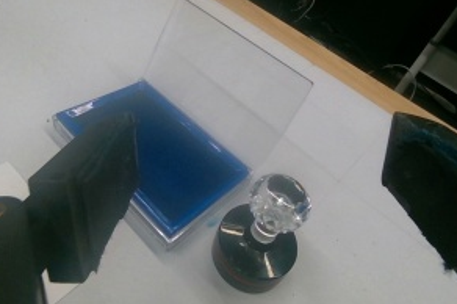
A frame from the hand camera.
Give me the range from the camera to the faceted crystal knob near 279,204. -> ~17.9 centimeters
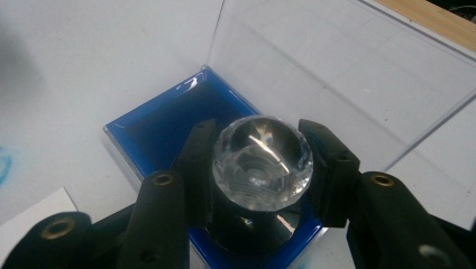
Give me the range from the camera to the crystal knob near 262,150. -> ~8.7 centimeters
